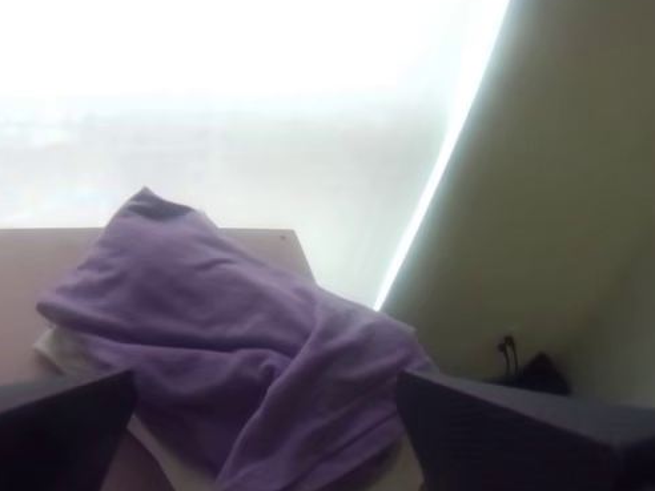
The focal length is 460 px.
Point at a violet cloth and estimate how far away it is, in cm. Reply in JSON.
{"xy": [266, 359], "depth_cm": 28.4}
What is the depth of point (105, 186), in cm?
68.5
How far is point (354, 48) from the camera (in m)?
0.621
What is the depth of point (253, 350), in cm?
29.0
